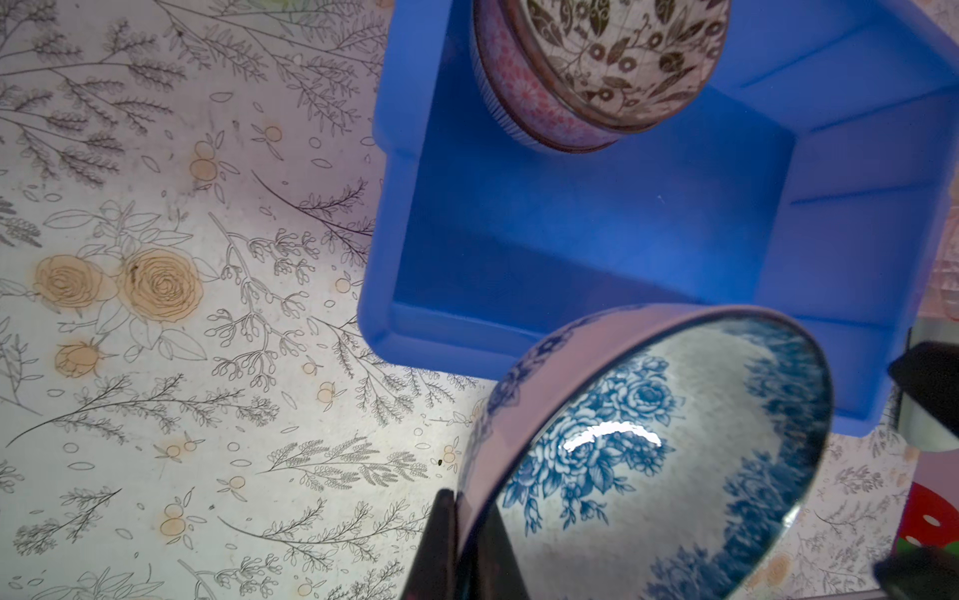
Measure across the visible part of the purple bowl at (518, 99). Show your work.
Actual span ≈ 10.9 cm
Edges: (477, 77), (709, 77)
Apparent span = 709 - 477 = 232 px
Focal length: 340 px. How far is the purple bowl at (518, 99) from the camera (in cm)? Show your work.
Distance from the camera = focal length * actual span / apparent span = 340 * 10.9 / 232 = 16.0 cm
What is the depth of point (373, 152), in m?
0.213
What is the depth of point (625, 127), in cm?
15.0
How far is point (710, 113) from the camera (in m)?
0.274
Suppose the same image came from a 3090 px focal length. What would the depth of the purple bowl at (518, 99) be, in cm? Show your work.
Distance from the camera = focal length * actual span / apparent span = 3090 * 10.9 / 232 = 145.2 cm
